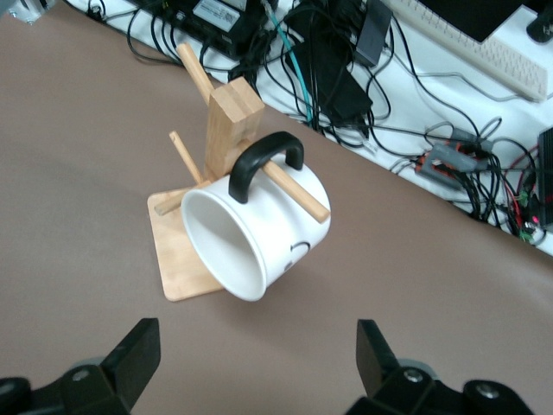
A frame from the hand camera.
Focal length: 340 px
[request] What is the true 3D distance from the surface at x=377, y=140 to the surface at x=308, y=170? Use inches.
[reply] about 17.4 inches
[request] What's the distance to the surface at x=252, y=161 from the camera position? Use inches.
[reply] about 8.4 inches
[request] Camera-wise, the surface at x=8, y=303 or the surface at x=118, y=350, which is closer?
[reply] the surface at x=118, y=350
